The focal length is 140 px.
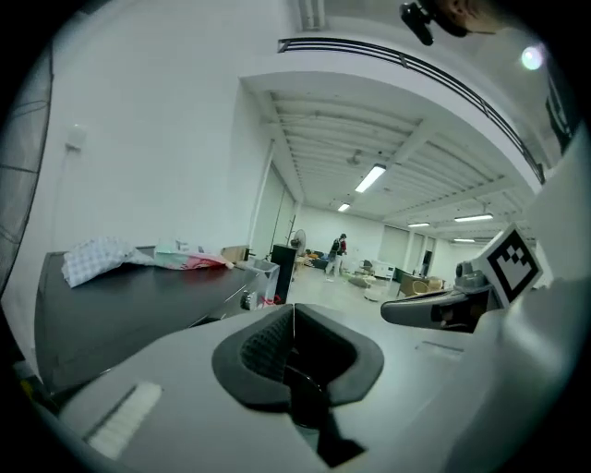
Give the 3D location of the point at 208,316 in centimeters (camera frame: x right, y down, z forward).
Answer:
(-16.6, 15.7, 22.2)

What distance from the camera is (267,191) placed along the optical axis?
8.435 ft

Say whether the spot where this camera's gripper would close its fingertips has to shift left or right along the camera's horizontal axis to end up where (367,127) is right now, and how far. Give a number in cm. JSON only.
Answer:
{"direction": "right", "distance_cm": 94.6}

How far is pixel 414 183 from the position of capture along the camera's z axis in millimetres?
2213

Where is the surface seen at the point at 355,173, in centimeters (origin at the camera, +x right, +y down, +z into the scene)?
(130.6, -131.8, 266.4)

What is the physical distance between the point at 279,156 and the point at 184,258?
8.592ft

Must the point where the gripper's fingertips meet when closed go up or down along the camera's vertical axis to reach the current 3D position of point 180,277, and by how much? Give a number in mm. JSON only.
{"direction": "down", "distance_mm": 62}

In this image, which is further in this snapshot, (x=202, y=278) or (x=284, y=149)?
(x=284, y=149)

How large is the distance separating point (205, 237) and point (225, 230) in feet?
0.957

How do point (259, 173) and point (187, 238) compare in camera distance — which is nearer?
point (187, 238)

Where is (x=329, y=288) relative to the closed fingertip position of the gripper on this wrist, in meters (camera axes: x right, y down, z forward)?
(0.906, 1.339, 3.339)

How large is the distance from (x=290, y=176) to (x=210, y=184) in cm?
269.0

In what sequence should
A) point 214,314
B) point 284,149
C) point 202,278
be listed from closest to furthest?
point 214,314 → point 202,278 → point 284,149

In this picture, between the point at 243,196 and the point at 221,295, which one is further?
the point at 243,196

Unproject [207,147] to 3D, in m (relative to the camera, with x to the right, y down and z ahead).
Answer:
(-0.669, -0.680, 0.868)

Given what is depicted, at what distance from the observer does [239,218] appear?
1.602 meters

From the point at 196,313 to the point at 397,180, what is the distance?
11.185 ft

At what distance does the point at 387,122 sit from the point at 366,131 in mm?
331

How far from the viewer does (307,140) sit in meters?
2.084

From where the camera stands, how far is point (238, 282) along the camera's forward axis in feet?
1.312

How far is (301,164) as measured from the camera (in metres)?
2.976

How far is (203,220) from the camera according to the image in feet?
3.410

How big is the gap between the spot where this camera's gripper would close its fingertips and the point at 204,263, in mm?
426

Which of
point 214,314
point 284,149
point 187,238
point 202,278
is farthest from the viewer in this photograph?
point 284,149

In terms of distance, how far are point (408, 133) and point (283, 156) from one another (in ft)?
6.915

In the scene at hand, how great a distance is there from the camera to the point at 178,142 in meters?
0.629

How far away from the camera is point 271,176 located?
2560mm
